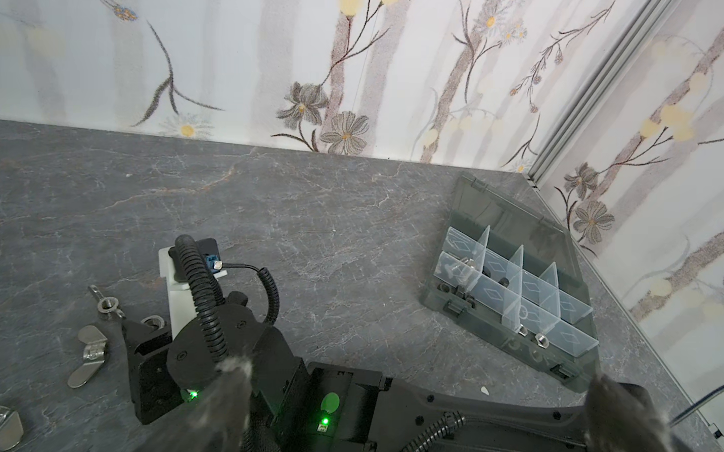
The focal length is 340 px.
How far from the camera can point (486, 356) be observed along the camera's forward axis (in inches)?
20.00

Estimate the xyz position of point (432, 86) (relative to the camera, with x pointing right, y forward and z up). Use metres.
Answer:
(0.154, 0.695, 0.283)

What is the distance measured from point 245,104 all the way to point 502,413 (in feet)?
1.984

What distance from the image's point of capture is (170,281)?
33.3cm

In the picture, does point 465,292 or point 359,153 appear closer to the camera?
point 465,292

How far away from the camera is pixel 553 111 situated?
824mm

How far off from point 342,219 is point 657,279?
700mm

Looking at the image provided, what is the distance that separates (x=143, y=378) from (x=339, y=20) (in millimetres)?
528

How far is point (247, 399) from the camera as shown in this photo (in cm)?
10.6

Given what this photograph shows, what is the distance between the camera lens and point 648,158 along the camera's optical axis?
2.194 ft

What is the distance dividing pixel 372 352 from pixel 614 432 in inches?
16.25

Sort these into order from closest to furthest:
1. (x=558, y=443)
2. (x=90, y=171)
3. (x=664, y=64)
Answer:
(x=558, y=443)
(x=90, y=171)
(x=664, y=64)

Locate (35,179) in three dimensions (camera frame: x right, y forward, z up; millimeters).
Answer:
(-414, 510, 61)

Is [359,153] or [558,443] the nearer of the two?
[558,443]

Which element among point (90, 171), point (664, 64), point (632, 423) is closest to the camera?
point (632, 423)

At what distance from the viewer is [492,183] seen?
84.7 cm

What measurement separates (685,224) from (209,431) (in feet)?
2.901

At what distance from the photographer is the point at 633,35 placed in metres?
0.667

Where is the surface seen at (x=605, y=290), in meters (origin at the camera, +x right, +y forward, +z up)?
(0.539, 0.684, -0.134)

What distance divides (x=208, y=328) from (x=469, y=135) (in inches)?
28.57

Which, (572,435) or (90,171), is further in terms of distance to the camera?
(90,171)

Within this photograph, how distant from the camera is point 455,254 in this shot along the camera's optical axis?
1.996 ft

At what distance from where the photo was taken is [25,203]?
486mm
